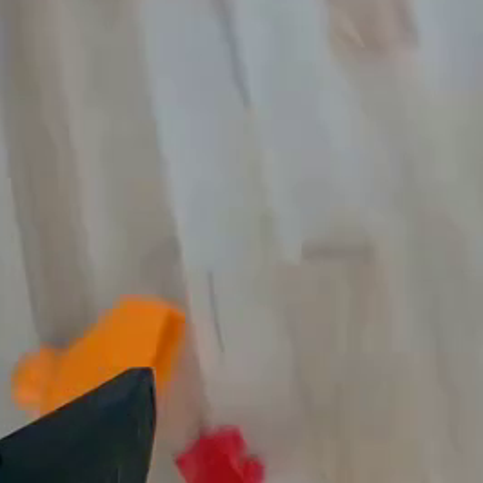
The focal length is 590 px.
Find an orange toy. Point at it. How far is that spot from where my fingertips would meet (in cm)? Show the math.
Where the fingertips would meet: pixel (355, 400), depth ≈ 10.9 cm
Orange toy: pixel (133, 338), depth ≈ 24.4 cm
Ahead = object depth - fingertip depth = 24.4 - 10.9 = 13.5 cm
Right of the fingertips ≈ -7.8 cm
Down from the fingertips ≈ -0.2 cm
Total distance = sqrt(ahead^2 + right^2 + down^2) = sqrt(13.5^2 + (-7.8)^2 + (-0.2)^2) = 15.6 cm
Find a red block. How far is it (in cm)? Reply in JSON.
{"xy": [222, 473], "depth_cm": 23.3}
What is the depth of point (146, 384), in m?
0.10
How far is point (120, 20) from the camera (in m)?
0.30
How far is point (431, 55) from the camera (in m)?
0.29
